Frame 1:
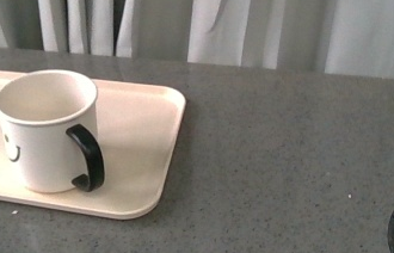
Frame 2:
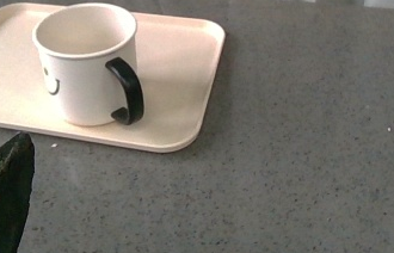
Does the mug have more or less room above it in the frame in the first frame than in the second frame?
more
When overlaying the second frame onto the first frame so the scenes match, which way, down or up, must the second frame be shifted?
down
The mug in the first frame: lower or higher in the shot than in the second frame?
lower
